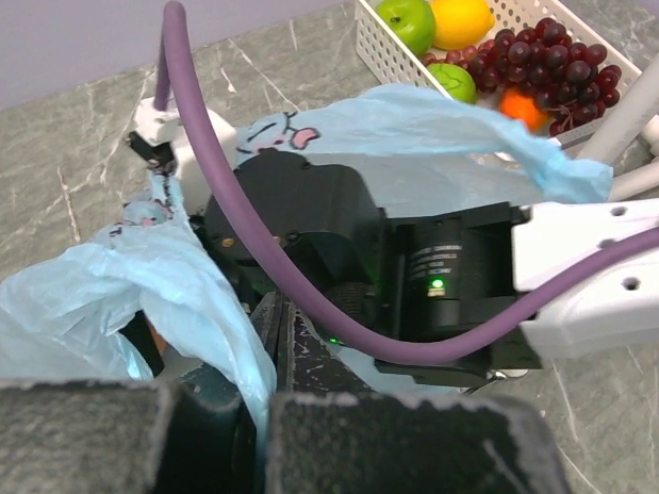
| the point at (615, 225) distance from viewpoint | 20 cm. |
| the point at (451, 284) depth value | 22 cm. |
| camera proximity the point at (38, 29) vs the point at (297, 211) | The point at (297, 211). |
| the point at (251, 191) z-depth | 21 cm. |
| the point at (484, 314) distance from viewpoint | 21 cm. |
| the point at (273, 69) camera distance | 59 cm. |
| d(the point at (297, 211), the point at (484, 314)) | 9 cm. |
